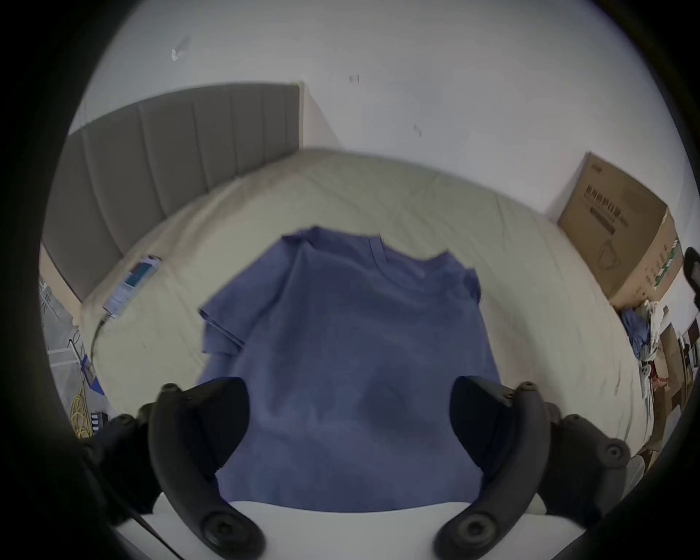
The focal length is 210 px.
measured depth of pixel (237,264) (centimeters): 30.1
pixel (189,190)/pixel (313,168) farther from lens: pixel (313,168)
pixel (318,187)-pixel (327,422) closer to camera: pixel (327,422)
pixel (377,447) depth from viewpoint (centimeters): 15.1
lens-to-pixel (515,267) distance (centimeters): 36.8
